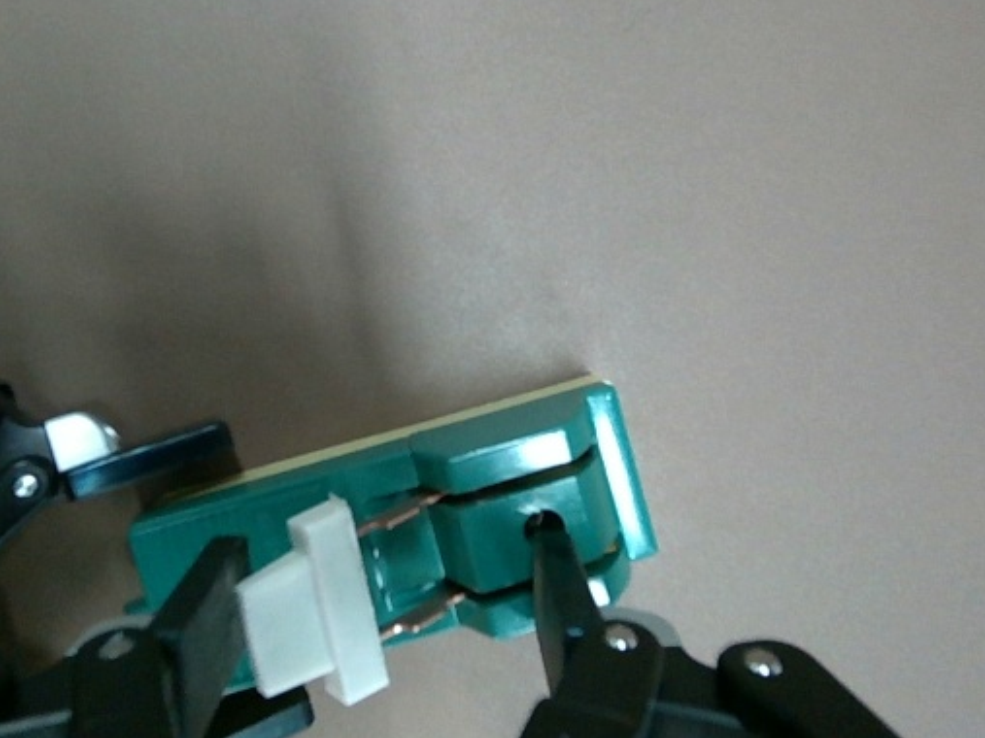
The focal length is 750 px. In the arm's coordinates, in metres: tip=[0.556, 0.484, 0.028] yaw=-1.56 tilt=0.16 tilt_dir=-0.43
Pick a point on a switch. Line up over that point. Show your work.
Switch: at (492, 502)
Spot straight below the gripper: (388, 570)
Offset right in the picture ≈ 0.022 m
Offset up in the picture ≈ 0.018 m
Picture right, in the arm's axes = (cos(yaw), sin(yaw)) = (cos(-1.56), sin(-1.56)) = (0.011, -1.000)
Picture up, in the arm's axes = (-sin(yaw), cos(yaw)) = (1.000, 0.011)
Move = offset right × picture right + offset up × picture up = 0.022 × (0.011, -1.000) + 0.018 × (1.000, 0.011) = (0.018, -0.022) m
Target = tip + move = (0.556, 0.484) + (0.018, -0.022) = (0.574, 0.462) m
Distance to move = √(0.018² + (-0.022)²) = 0.028 m
Lined up before the move (within 0.02 m)? 0.028 ≥ 0.02, so no
